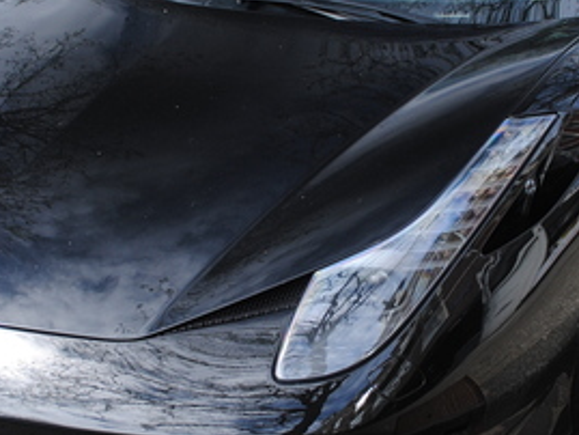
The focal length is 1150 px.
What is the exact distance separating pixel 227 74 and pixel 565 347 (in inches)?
38.9

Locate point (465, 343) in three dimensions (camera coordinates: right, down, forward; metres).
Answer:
(0.31, 0.22, 2.06)

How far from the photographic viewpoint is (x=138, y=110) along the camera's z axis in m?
2.61

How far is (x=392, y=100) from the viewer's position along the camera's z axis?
255 cm

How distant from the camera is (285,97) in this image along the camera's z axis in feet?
8.53

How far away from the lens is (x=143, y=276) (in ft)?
7.15

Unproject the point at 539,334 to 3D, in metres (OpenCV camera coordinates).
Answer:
(0.49, 0.23, 2.28)

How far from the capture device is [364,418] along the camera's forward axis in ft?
6.42

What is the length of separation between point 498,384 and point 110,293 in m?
0.74

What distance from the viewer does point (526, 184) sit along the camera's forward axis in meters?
2.28

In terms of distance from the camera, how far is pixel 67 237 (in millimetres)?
2270

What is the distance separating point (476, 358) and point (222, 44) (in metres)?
1.12

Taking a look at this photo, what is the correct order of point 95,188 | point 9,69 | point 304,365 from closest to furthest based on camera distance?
point 304,365, point 95,188, point 9,69

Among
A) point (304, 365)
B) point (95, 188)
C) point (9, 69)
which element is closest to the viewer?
point (304, 365)

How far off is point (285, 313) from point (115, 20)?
1.21m

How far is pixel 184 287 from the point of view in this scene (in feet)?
7.06

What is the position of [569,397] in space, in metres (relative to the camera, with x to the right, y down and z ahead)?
(0.61, 0.39, 2.54)

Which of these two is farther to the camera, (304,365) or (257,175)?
(257,175)

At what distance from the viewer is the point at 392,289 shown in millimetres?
2076

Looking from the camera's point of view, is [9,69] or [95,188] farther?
[9,69]

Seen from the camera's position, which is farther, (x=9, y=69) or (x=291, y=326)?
(x=9, y=69)

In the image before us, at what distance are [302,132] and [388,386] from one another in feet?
2.35

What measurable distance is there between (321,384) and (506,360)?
16.1 inches
